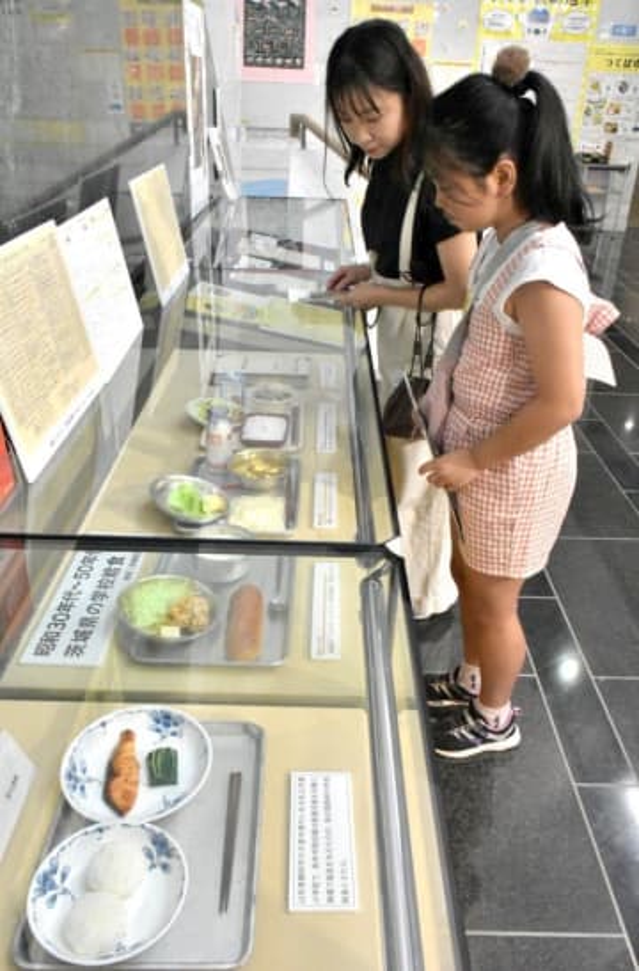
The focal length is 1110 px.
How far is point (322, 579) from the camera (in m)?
1.56
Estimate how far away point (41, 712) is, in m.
1.55
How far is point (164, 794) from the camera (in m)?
1.43
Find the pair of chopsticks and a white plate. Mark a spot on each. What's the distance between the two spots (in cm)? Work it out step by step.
Pair of chopsticks: at (229, 838), depth: about 139.4 cm
White plate: at (139, 904), depth: about 129.6 cm
Difference across the image: about 10.7 cm
Depth difference = 139.4 - 129.6 = 9.8 cm
Distance = sqrt(difference across the image^2 + depth difference^2) = sqrt(10.7^2 + 9.8^2) = 14.5 cm
